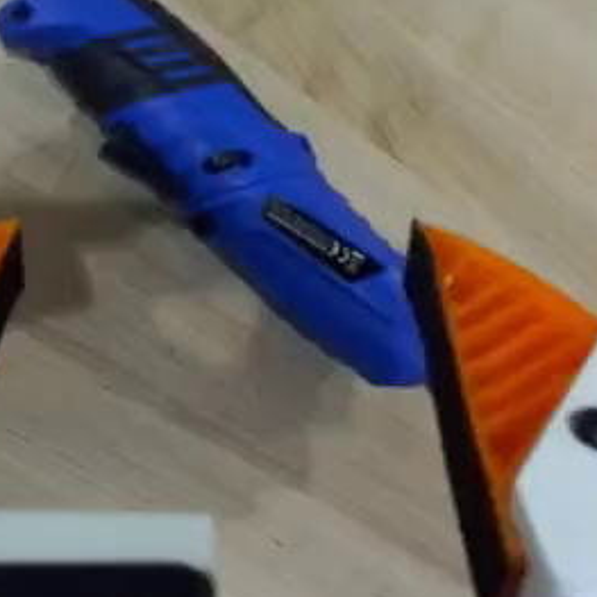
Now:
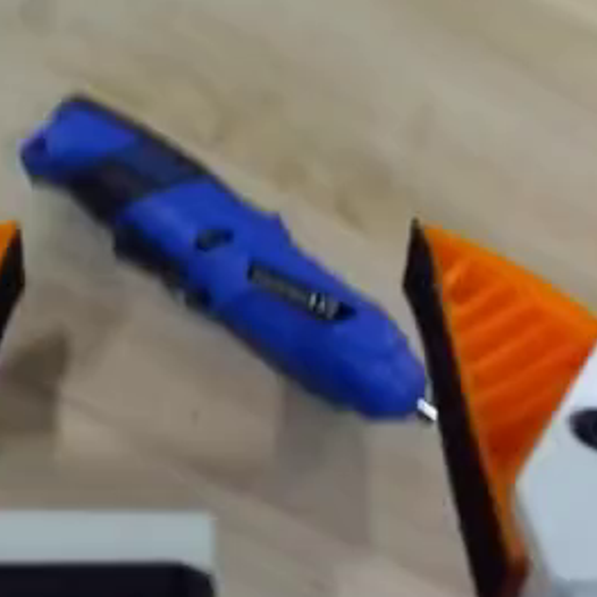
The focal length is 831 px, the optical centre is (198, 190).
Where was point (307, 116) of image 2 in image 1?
[349, 11]
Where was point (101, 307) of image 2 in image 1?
[75, 215]
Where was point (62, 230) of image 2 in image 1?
[37, 116]
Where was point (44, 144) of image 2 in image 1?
[28, 11]
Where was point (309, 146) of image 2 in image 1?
[346, 48]
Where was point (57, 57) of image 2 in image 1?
out of view
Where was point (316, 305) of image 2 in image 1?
[337, 256]
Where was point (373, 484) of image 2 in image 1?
[357, 443]
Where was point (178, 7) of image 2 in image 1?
out of view
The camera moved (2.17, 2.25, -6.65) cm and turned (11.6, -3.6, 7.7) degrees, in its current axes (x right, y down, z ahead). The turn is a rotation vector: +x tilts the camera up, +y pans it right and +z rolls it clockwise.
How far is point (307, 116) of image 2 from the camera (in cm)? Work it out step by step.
Match in image 1: (349, 11)
Lens distortion: small
Corrected for the turn = (349, 11) rotated by (-11.6, 3.6, -7.7) degrees = (385, 159)
Shift in x = 385 − 307 = 78 px
Pixels from centre = 385 − 198 = 187 px
Depth = (focal length × move right − pixels from centre × move ahead) ÷ shift = (831 × 2.17 − 187 × (-6.65)) ÷ 78 = (1803.27 − (-1243.55)) ÷ 78 = 3046.82 ÷ 78 = 39.1 cm
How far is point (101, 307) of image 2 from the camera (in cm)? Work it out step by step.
Match in image 1: (75, 215)
Lens distortion: small
Corrected for the turn = (75, 215) rotated by (-11.6, 3.6, -7.7) degrees = (141, 399)
Shift in y = 399 − 307 = 92 px
Pixels from centre = 399 − 190 = 209 px
Depth = (focal length × move down − pixels from centre × move ahead) ÷ shift = (831 × 2.25 − 209 × (-6.65)) ÷ 92 = (1869.75 − (-1389.85)) ÷ 92 = 3259.6 ÷ 92 = 35.4 cm
